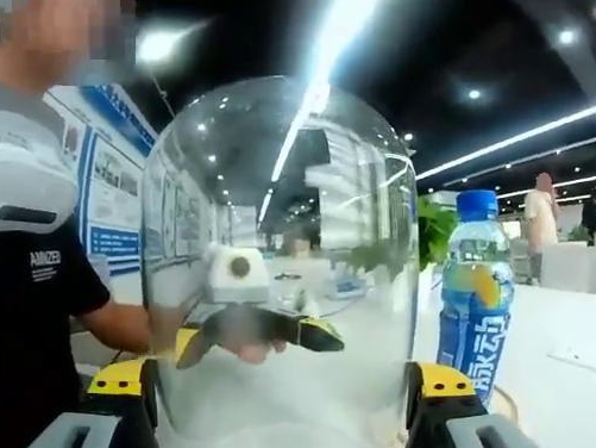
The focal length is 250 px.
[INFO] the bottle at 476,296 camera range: 15.2 cm
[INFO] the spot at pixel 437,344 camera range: 36.2 cm
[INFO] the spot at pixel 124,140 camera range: 200.9 cm
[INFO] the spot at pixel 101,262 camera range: 119.5 cm
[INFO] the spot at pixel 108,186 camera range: 177.0 cm
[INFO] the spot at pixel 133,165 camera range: 229.3 cm
